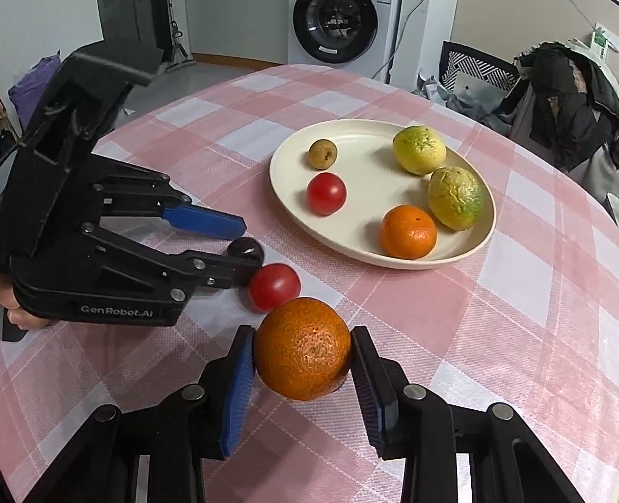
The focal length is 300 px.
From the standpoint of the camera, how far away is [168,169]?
11.05 inches

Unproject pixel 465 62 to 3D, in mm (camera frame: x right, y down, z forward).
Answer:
(910, -1108, 1328)

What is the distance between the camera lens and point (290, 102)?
39.1cm

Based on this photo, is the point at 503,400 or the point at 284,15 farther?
the point at 284,15

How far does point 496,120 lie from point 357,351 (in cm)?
174.6

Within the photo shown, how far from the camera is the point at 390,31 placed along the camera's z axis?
42.42 inches

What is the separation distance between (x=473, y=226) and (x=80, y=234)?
271mm

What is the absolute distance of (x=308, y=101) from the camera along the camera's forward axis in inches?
15.57

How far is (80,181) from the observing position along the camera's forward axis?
12.8cm

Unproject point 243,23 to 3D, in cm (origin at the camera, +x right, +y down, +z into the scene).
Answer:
(-43.2, -154.0, 156.4)

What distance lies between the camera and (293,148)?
273 mm

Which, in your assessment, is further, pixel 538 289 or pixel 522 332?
pixel 538 289

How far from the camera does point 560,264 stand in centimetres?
22.1

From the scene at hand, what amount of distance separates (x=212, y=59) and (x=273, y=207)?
2.37 meters

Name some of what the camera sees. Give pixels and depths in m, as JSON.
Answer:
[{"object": "large orange", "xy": [301, 348], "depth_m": 0.103}]

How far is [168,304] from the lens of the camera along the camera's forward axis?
118 millimetres

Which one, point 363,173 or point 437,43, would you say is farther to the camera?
point 437,43

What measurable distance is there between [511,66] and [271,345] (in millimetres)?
1905
